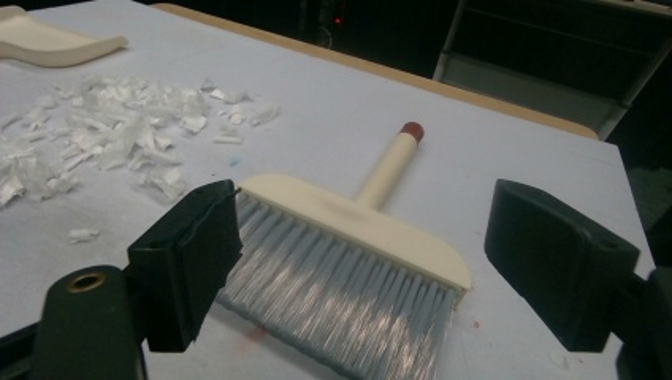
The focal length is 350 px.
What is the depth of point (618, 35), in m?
1.264
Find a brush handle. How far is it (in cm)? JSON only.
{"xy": [376, 187], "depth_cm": 27.3}
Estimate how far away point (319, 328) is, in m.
0.175
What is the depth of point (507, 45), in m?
1.470
